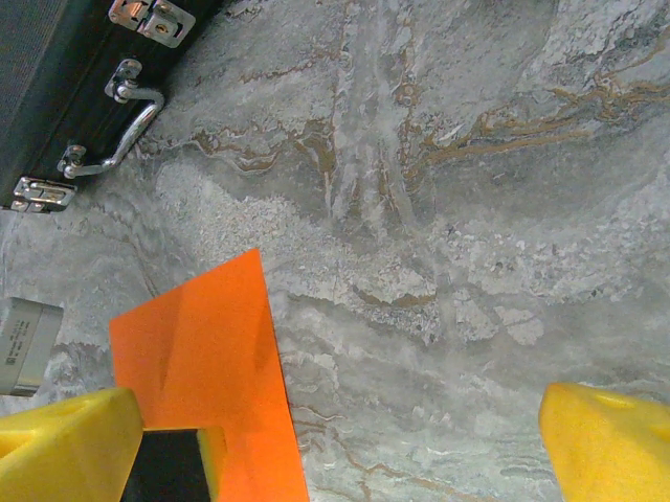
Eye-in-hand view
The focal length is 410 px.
how much further back is the point at (204, 228) compared to the point at (295, 47)
The gap is 4.6 centimeters.

which of the point at (394, 389) and the point at (500, 117) does the camera see from farther away
The point at (394, 389) is farther.

Estimate depth: the point at (631, 204).
Looks like 12.3 centimeters.

Let me know the depth of the point at (446, 468).
It's roughly 15.6 centimeters from the lens.

Depth estimate for the point at (77, 323), please.
Roughly 38.2 centimeters.

